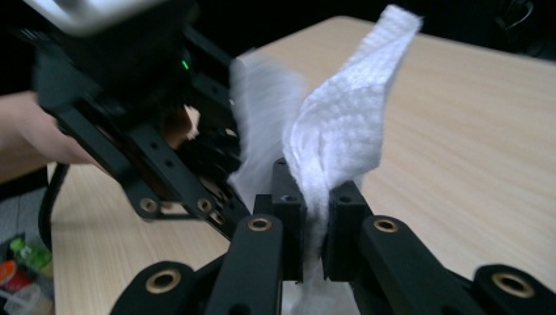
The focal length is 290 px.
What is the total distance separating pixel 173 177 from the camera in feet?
0.403

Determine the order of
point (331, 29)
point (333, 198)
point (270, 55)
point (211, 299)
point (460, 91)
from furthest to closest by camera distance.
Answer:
point (331, 29) > point (270, 55) > point (460, 91) > point (333, 198) > point (211, 299)

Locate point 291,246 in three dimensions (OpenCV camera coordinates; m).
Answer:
(0.004, 0.024, 0.077)

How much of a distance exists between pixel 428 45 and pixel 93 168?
0.540 metres

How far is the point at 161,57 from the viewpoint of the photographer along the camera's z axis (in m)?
0.133

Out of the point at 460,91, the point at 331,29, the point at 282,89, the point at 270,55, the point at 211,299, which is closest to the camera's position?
the point at 211,299

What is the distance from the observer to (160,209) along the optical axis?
0.393 ft

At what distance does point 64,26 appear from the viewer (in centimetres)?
7.9

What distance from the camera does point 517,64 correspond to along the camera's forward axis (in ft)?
1.266

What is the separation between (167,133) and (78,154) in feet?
0.151

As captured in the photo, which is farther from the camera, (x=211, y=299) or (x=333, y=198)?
(x=333, y=198)

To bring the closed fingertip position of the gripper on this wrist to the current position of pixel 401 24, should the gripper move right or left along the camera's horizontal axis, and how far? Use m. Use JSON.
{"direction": "right", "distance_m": 0.033}

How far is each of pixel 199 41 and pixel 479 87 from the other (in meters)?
0.369

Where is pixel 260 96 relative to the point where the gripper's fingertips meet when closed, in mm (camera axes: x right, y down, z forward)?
(-16, -31, 3)

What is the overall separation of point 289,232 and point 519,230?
0.236m

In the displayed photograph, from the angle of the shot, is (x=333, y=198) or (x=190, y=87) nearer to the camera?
(x=333, y=198)

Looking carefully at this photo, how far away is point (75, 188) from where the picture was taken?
1.131ft

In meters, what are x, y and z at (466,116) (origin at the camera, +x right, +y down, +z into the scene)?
(0.217, -0.047, 0.326)

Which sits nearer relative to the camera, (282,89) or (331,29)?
(282,89)

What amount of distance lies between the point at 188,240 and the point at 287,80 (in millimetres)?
202

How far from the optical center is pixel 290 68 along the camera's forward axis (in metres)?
0.491

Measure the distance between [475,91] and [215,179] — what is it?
36.1 cm

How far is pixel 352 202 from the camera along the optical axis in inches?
2.95

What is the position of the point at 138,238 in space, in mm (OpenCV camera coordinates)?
(-134, 78, 273)

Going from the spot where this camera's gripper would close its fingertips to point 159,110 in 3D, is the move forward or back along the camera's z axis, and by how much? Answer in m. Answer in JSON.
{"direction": "forward", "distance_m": 0.022}

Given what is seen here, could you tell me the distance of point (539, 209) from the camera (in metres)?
0.229

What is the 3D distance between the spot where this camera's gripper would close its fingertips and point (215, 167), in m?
0.062
